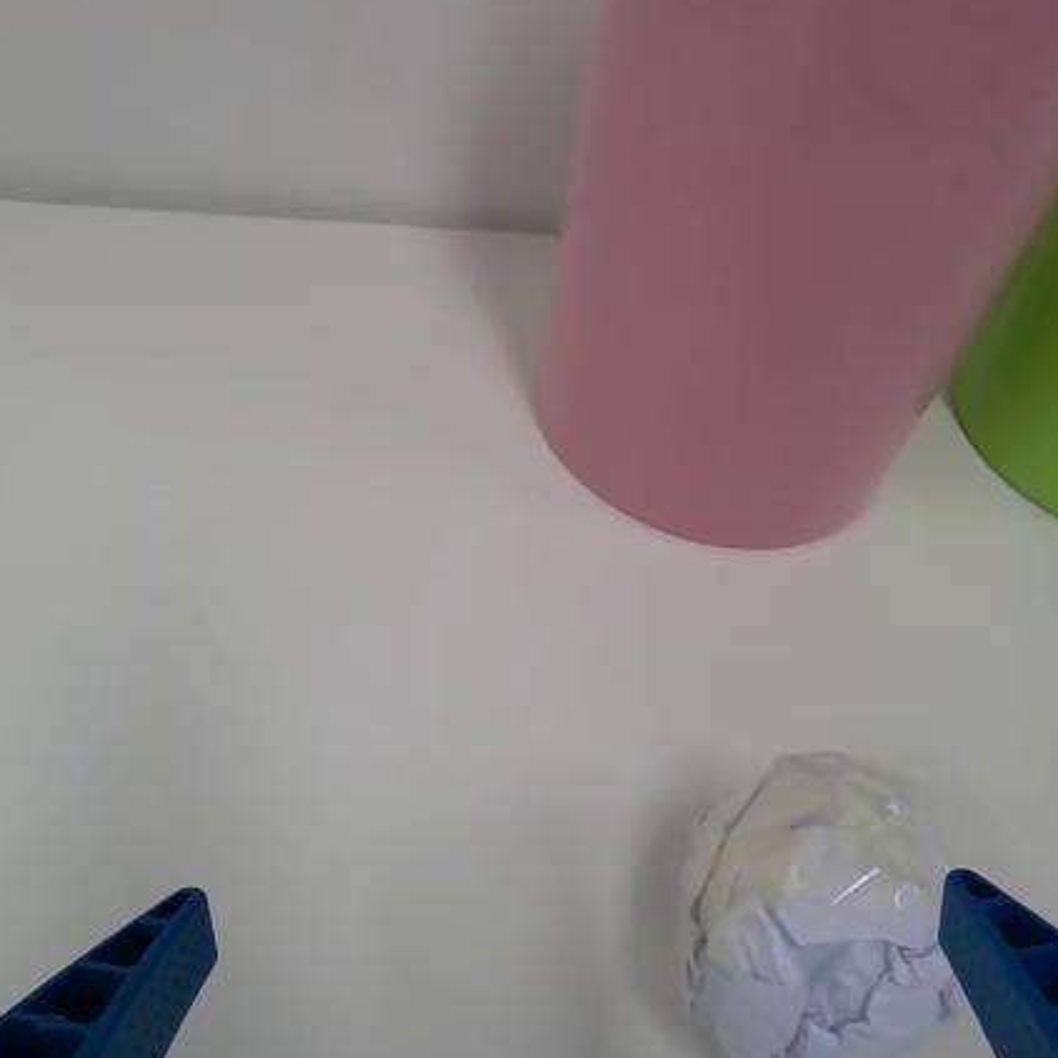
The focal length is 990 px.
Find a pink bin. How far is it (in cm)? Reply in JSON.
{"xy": [839, 176], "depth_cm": 25.8}
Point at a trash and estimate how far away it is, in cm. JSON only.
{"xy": [814, 929], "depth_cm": 21.3}
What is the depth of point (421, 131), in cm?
44.5
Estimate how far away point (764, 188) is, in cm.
26.6
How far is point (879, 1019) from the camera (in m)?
0.212
